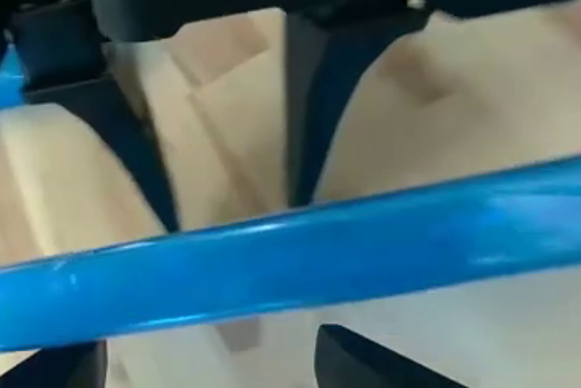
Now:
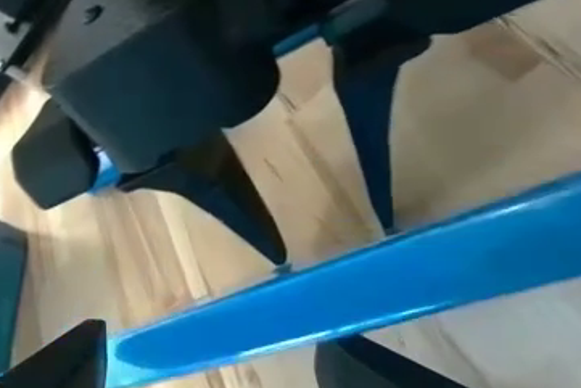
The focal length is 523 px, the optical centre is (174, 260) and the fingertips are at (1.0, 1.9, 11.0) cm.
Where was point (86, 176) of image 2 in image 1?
out of view
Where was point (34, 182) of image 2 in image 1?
out of view
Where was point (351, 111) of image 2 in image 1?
[319, 75]
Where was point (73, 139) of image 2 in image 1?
out of view
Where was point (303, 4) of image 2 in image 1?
out of view
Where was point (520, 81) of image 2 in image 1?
[434, 104]
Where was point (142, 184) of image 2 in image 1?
[55, 98]
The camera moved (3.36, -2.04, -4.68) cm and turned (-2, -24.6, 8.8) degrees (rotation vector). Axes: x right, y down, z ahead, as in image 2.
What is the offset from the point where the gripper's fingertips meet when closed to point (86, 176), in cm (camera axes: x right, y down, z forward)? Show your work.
Match in image 1: out of view, so can't triangulate
Depth ≈ 18.6 cm
Right of the camera = (x - centre x) × depth / focal length = (86 - 174) × 18.6 / 523 = -3.1 cm
Down from the camera = (y - centre y) × depth / focal length = (176 - 260) × 18.6 / 523 = -3.0 cm
From the fingertips = (right, down, depth) - fingertips = (-3.1, -3.0, 18.6) - (1.0, 1.9, 11.0) = (-4.1, -4.9, 7.6) cm
Is that point where the fingertips would close? no
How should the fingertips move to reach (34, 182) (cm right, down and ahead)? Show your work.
Match in image 1: out of view, so can't triangulate
Depth ≈ 19.1 cm
Right of the camera = (x - centre x) × depth / focal length = (34 - 174) × 19.1 / 523 = -5.1 cm
Down from the camera = (y - centre y) × depth / focal length = (182 - 260) × 19.1 / 523 = -2.8 cm
From the fingertips = (right, down, depth) - fingertips = (-5.1, -2.8, 19.1) - (1.0, 1.9, 11.0) = (-6.1, -4.7, 8.1) cm
Is that point where the fingertips would close? no
